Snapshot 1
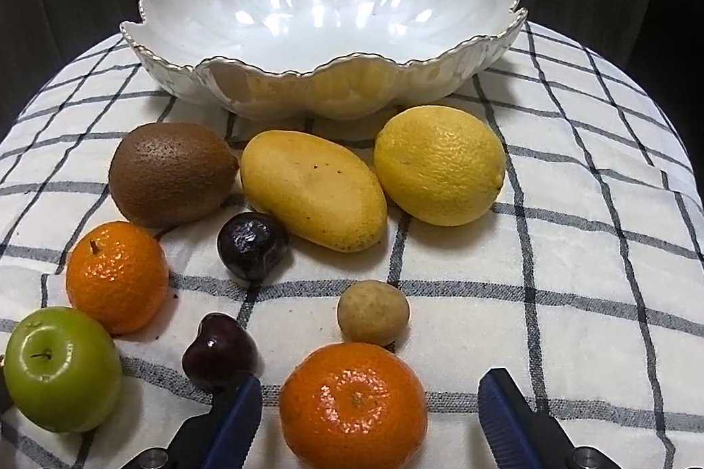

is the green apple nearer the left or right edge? left
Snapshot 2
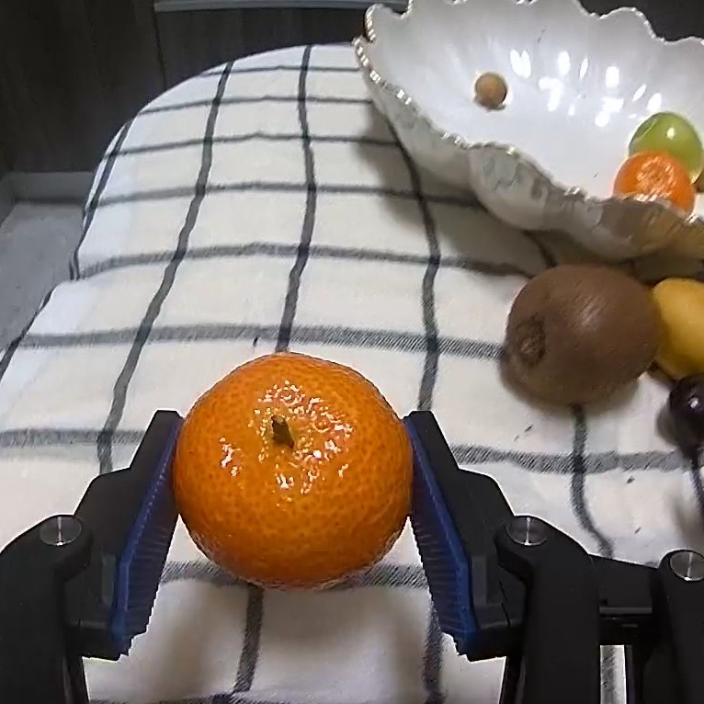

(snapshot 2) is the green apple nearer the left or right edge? right
